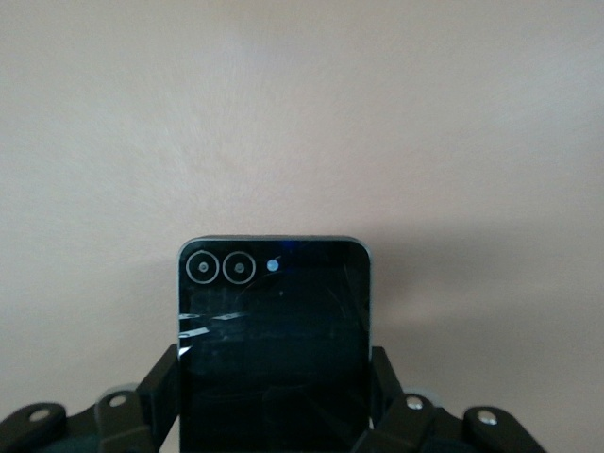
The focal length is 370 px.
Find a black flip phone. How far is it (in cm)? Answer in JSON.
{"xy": [276, 349], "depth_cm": 13.4}
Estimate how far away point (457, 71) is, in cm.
19.8
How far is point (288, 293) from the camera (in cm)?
13.3
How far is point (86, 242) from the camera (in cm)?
19.7
